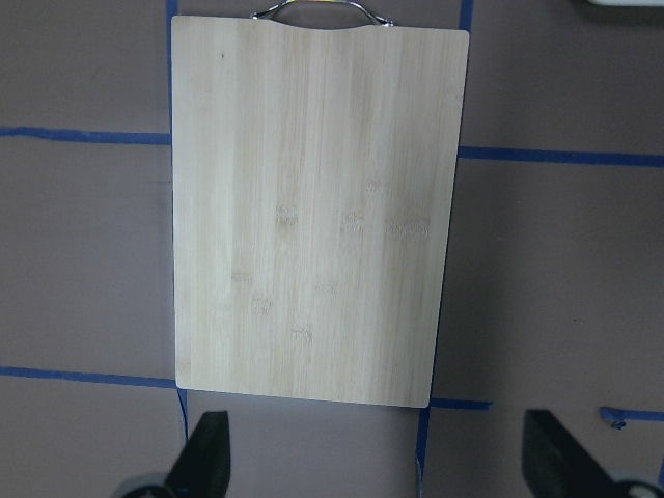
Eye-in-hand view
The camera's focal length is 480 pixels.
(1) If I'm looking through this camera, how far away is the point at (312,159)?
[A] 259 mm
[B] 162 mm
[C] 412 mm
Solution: C
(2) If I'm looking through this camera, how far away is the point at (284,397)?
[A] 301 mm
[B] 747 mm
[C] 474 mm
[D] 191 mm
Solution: C
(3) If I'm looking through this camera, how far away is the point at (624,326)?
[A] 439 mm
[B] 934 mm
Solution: A
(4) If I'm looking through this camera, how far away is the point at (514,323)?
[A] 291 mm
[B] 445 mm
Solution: B
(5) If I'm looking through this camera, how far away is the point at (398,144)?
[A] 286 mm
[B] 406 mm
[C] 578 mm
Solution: B
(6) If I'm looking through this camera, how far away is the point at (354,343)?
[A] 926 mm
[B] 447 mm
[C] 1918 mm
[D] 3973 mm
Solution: B
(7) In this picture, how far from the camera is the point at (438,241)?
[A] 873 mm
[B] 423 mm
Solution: B
